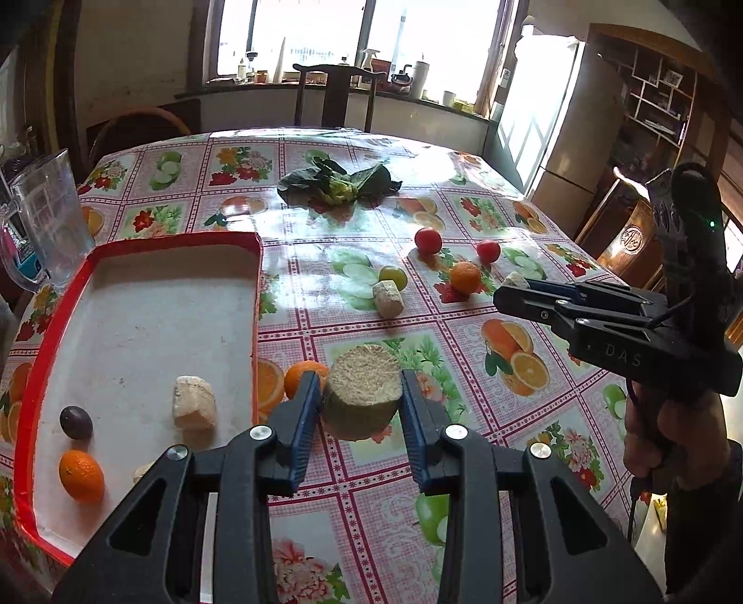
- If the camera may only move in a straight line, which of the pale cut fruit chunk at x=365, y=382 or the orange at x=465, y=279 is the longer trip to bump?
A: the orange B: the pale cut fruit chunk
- A: the orange
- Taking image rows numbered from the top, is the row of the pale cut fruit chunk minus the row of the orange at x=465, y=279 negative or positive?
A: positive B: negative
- A: positive
